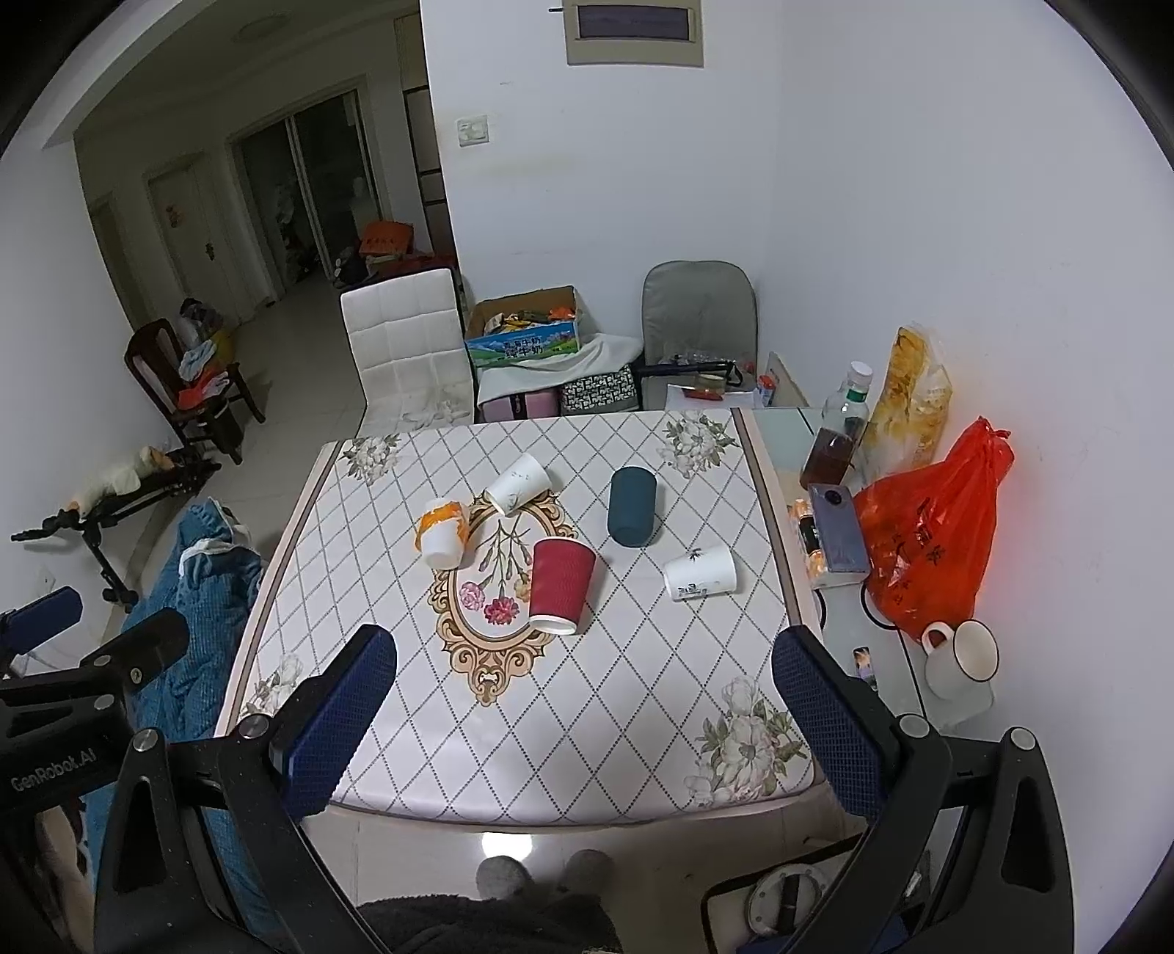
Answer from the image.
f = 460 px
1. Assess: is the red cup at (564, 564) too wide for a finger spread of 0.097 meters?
no
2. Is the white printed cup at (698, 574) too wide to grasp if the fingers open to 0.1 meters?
no
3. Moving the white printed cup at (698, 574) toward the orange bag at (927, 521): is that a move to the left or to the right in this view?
right
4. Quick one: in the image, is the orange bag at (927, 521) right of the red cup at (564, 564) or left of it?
right
